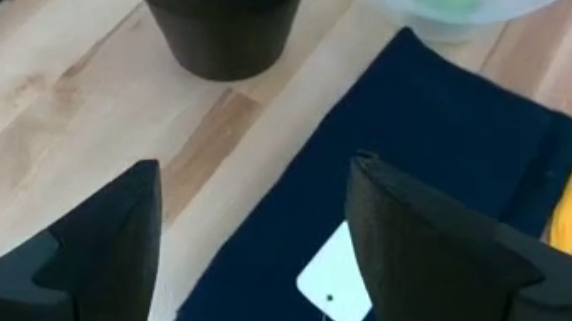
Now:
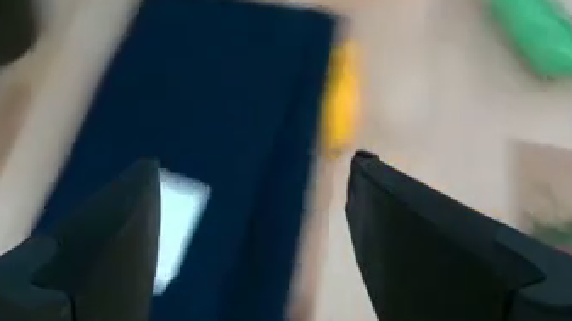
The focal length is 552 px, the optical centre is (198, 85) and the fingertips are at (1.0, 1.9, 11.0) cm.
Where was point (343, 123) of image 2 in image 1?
out of view
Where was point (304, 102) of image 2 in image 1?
[536, 200]
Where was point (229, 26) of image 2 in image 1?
[465, 103]
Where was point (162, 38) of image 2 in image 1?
[395, 94]
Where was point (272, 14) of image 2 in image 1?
[516, 104]
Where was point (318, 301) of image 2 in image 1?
out of view
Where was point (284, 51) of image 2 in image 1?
[517, 142]
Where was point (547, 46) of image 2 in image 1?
out of view
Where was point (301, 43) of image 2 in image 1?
[540, 140]
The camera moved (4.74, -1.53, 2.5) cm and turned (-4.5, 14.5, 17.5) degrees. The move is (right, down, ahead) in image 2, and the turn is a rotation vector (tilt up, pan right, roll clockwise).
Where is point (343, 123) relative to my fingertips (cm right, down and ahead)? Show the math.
Same point in image 1: out of view, so can't triangulate
Estimated depth ≈ 29.6 cm
Right of the camera = (x - centre x) × depth / focal length = (343 - 198) × 29.6 / 552 = 7.8 cm
Down from the camera = (y - centre y) × depth / focal length = (123 - 85) × 29.6 / 552 = 2.0 cm
Offset = (right, down, depth) - fingertips = (7.8, 2.0, 29.6) - (1.0, 1.9, 11.0) = (6.8, 0.1, 18.6) cm
Between the fingers? no
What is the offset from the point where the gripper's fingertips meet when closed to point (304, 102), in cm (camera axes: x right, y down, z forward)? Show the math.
Same point in image 1: (536, 200)
Lens distortion: small
Corrected for the turn = (536, 200) rotated by (4.5, -14.5, -17.5) degrees = (377, 71)
Shift in x = 377 - 304 = 73 px
Pixels from centre = 377 - 198 = 179 px
Depth = (focal length × move right - pixels from centre × move ahead) / shift = (552 × 4.74 - 179 × 2.5) / 73 = (2616.48 - 447.5) / 73 = 2168.98 / 73 = 29.7 cm
Right of the camera = (x - centre x) × depth / focal length = (304 - 198) × 29.7 / 552 = 5.7 cm
Down from the camera = (y - centre y) × depth / focal length = (102 - 85) × 29.7 / 552 = 0.9 cm
Offset = (right, down, depth) - fingertips = (5.7, 0.9, 29.7) - (1.0, 1.9, 11.0) = (4.7, -1.0, 18.7) cm
Between the fingers? no
